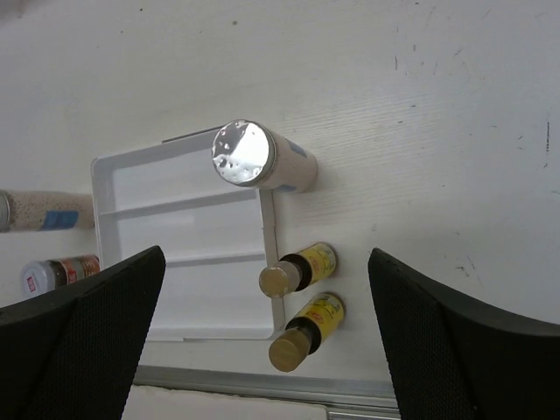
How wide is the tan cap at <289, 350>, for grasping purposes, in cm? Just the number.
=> 3.6
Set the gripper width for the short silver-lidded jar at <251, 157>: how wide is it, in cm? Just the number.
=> 5.4
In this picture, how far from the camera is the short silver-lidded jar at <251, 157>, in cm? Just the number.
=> 29.3
